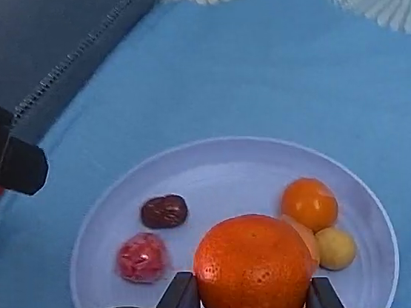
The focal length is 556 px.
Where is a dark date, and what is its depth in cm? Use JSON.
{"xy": [164, 211], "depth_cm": 36.3}
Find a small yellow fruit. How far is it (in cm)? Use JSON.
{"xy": [337, 248], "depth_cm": 33.2}
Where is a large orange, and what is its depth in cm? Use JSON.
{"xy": [255, 274], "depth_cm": 12.6}
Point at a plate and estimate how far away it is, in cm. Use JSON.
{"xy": [230, 159], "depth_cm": 40.1}
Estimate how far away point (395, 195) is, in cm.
38.9
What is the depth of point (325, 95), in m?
0.475
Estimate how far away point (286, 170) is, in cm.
39.2
